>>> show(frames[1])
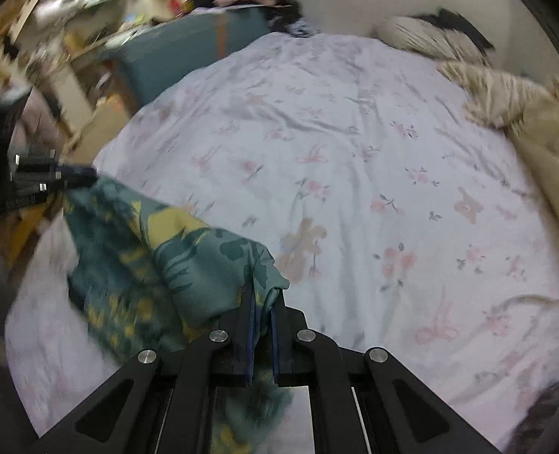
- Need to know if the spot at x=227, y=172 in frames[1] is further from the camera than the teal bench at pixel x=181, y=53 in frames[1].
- no
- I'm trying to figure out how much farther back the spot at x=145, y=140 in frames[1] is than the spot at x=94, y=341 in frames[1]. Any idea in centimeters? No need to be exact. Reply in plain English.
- The extra depth of the spot at x=145, y=140 in frames[1] over the spot at x=94, y=341 in frames[1] is 21 cm.
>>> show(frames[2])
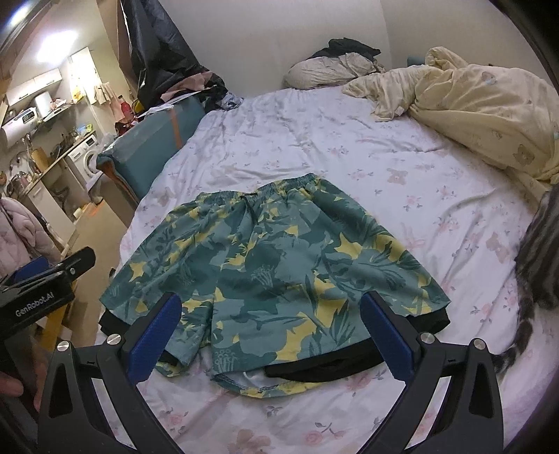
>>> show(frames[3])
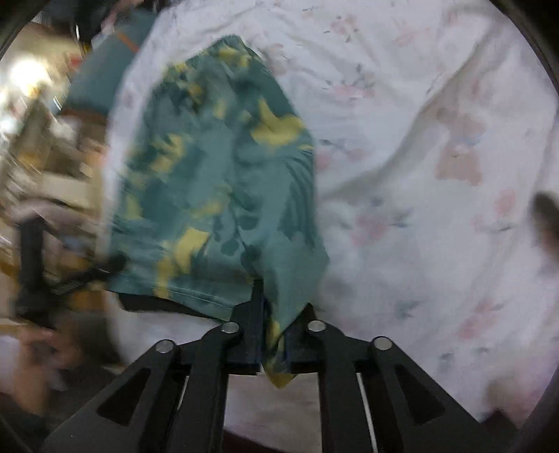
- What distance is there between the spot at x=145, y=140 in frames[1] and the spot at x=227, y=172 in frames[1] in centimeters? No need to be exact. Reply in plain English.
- distance from the spot at x=145, y=140 in frames[1] to the spot at x=227, y=172 in frames[1] is roughly 23 cm
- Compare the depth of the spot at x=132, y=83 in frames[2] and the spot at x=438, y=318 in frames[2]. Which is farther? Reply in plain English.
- Seen from the camera, of the spot at x=132, y=83 in frames[2] and the spot at x=438, y=318 in frames[2] the further one is the spot at x=132, y=83 in frames[2].
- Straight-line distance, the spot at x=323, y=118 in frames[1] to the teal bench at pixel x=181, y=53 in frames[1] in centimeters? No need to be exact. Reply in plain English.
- A straight line from the spot at x=323, y=118 in frames[1] to the teal bench at pixel x=181, y=53 in frames[1] would be 45 cm long.
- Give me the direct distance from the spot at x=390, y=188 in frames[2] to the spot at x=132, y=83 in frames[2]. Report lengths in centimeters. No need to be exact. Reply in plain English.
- The spot at x=390, y=188 in frames[2] and the spot at x=132, y=83 in frames[2] are 131 cm apart.
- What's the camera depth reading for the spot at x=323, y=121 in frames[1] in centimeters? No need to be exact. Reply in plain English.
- Looking through the camera, the spot at x=323, y=121 in frames[1] is about 38 cm away.
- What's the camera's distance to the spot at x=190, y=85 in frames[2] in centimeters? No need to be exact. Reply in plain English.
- Seen from the camera, the spot at x=190, y=85 in frames[2] lies at a depth of 91 cm.
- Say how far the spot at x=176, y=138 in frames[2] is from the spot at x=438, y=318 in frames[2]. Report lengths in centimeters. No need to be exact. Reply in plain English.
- The actual distance between the spot at x=176, y=138 in frames[2] and the spot at x=438, y=318 in frames[2] is close to 99 cm.
